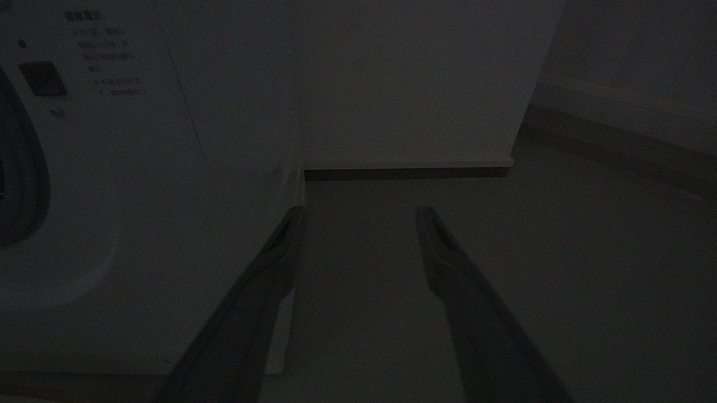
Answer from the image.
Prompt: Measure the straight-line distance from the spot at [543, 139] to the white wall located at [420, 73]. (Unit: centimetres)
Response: 75.9cm.

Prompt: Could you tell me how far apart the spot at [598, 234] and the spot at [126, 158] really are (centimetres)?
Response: 100.6cm.

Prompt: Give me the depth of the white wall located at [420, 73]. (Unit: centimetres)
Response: 74.5cm.

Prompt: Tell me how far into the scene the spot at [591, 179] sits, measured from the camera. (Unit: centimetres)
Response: 95.4cm.

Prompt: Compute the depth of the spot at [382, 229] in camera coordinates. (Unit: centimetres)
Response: 75.8cm.

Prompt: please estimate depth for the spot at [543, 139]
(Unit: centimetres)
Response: 116.3cm.

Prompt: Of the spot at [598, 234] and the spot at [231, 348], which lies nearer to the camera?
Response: The spot at [231, 348].

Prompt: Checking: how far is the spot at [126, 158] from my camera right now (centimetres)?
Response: 19.1cm.

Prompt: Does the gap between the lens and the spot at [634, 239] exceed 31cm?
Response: Yes.

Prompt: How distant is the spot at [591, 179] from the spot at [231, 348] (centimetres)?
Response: 124.5cm.

